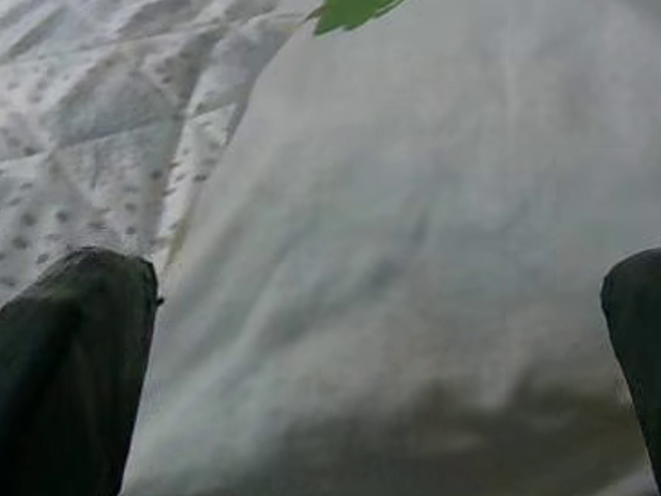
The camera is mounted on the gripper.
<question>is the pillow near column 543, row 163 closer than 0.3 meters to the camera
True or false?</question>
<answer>True.</answer>
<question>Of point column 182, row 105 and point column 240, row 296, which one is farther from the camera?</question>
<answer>Point column 182, row 105.</answer>
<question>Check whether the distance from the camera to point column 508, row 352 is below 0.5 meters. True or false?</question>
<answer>True.</answer>
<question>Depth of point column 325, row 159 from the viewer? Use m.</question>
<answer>0.252 meters.</answer>
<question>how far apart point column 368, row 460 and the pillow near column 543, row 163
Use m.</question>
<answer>0.112 meters.</answer>
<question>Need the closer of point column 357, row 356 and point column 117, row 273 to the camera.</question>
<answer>Point column 117, row 273.</answer>
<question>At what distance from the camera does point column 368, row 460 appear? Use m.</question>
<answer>0.241 meters.</answer>
